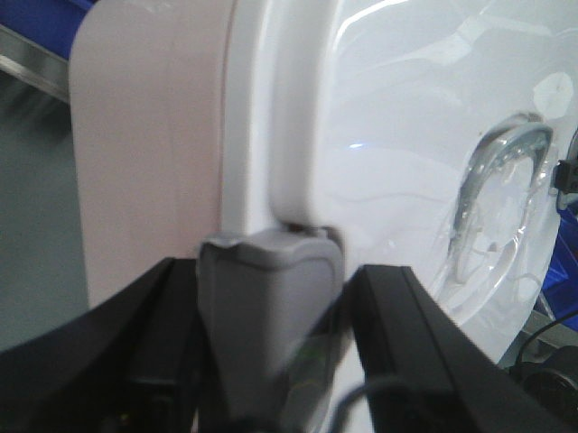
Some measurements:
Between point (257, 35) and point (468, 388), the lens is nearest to point (468, 388).
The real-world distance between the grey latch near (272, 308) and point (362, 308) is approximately 0.9 in.
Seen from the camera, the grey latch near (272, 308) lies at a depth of 3.5 in.
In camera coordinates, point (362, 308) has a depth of 4.0 in.
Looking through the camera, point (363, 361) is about 3.9 in away.
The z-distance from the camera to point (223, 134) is 3.9 in.
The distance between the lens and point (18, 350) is 2.6 in.
